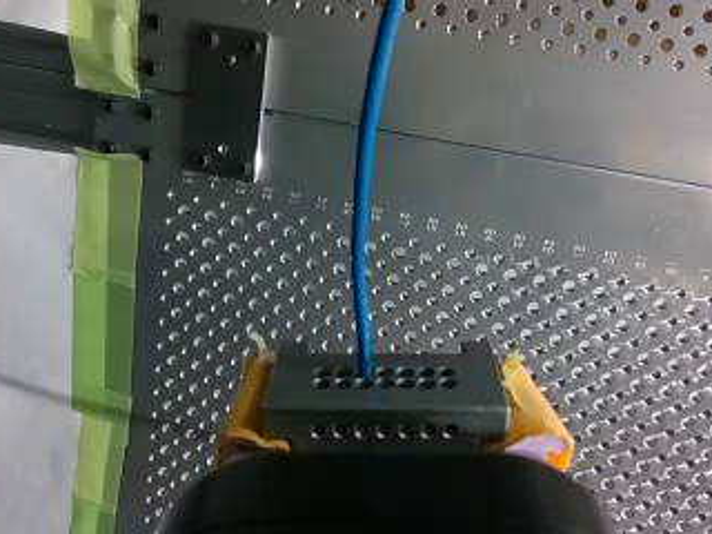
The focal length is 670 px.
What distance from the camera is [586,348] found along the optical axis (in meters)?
0.464

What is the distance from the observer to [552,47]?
1.377 ft

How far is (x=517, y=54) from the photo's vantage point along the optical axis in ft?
1.394

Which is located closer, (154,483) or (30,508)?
(154,483)

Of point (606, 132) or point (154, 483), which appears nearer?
point (606, 132)

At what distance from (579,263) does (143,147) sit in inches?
12.47

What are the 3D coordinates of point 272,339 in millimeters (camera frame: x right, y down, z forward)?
(-63, 55, 506)

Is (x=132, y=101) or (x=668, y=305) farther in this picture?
(x=132, y=101)

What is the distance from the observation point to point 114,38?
0.468 m

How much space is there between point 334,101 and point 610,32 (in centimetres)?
17.8

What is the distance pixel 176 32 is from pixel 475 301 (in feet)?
0.901

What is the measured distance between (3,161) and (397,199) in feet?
0.977

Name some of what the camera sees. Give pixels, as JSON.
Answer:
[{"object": "cable", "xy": [361, 223]}, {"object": "dark connector block", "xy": [386, 386]}]

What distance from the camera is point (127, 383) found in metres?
0.540

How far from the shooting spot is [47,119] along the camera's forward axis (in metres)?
0.504

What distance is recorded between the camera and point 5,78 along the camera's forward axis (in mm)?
503

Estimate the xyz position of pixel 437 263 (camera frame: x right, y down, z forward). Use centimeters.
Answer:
(5.7, -0.2, 46.7)

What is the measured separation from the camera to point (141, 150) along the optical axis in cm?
48.9
